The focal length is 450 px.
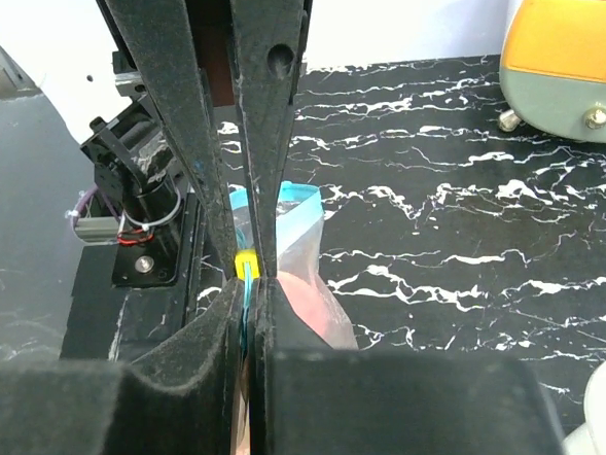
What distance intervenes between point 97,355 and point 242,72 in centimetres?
37.1

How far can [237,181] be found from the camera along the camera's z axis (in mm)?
537

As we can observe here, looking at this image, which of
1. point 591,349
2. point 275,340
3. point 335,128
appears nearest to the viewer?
point 275,340

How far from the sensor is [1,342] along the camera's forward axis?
42.1 cm

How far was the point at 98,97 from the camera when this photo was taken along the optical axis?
0.375 m

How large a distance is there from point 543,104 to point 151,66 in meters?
0.502

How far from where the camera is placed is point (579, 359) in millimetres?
401

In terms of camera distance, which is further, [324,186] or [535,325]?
[324,186]

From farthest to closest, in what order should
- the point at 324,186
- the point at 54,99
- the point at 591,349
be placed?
the point at 324,186 → the point at 591,349 → the point at 54,99

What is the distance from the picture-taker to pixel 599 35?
43.7 centimetres

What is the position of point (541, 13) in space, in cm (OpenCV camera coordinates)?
(22.6, -20.3, 43.8)

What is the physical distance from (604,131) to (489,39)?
24.5 centimetres

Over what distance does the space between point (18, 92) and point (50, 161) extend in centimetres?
19.2

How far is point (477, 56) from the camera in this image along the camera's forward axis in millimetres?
668

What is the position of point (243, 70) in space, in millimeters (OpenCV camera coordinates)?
(-18, -46, 129)

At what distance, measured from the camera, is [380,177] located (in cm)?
53.4

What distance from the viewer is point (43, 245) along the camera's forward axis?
49.1cm

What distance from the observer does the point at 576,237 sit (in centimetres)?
47.7

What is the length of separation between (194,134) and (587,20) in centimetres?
44.8

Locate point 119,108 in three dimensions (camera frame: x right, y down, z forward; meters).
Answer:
(-0.163, -0.105, 0.386)

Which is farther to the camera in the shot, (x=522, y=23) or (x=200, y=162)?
(x=522, y=23)

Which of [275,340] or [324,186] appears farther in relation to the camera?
[324,186]

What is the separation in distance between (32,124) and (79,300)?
1.085 ft
